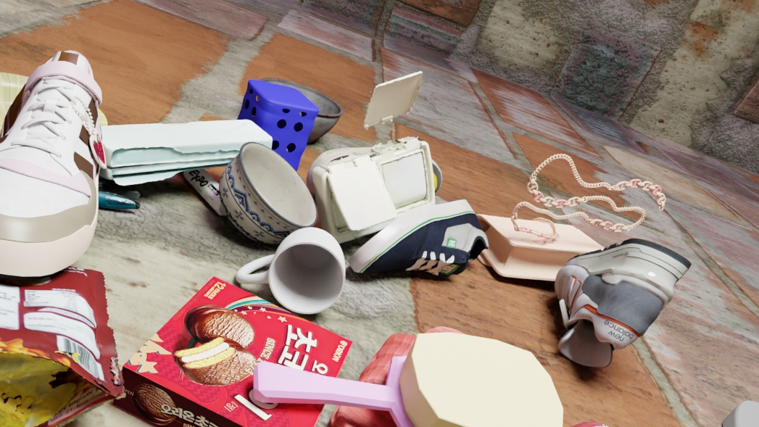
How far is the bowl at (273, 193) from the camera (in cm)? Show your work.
Endpoints: (239, 150), (314, 224)
Real size ≈ 11.6 cm
Apparent size = √((314 - 239)² + (224 - 150)²) = 105 px
Focal length ≈ 670 px
Depth = focal length · real size / apparent size = 670 · 11.6 / 105 = 74.0 cm
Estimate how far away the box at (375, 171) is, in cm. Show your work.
Endpoints: (307, 183), (427, 143)
Real size ≈ 14.4 cm
Apparent size = √((427 - 307)² + (183 - 143)²) = 126 px
Depth = focal length · real size / apparent size = 670 · 14.4 / 126 = 76.6 cm
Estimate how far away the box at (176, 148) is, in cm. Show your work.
Endpoints: (105, 155), (271, 148)
Real size ≈ 18.7 cm
Apparent size = √((271 - 105)² + (155 - 148)²) = 166 px
Depth = focal length · real size / apparent size = 670 · 18.7 / 166 = 75.5 cm
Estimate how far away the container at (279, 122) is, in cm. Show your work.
Endpoints: (241, 106), (310, 132)
Real size ≈ 9.9 cm
Apparent size = √((310 - 241)² + (132 - 106)²) = 74 px
Depth = focal length · real size / apparent size = 670 · 9.9 / 74 = 89.6 cm
